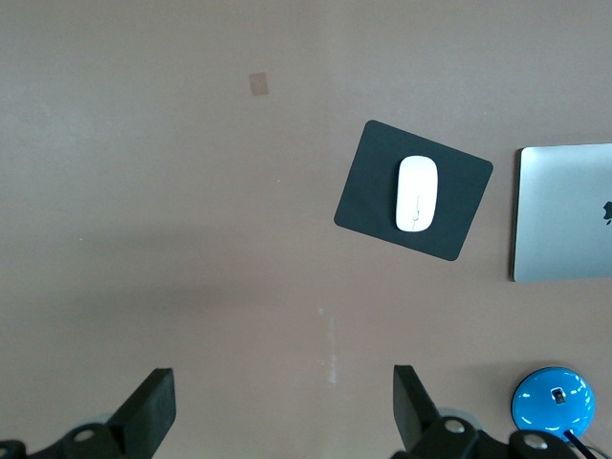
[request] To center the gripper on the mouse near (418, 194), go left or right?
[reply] I'm going with right.
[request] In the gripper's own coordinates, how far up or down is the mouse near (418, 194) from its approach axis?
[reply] The gripper should go 8.6 centimetres up.
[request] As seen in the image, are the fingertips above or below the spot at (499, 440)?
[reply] The fingertips appear above the spot at (499, 440) in the image.
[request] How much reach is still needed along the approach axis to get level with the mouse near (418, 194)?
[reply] Estimated 39.5 centimetres.
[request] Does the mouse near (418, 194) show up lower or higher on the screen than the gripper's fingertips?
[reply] In the shot, the mouse near (418, 194) appears higher than the gripper's fingertips.
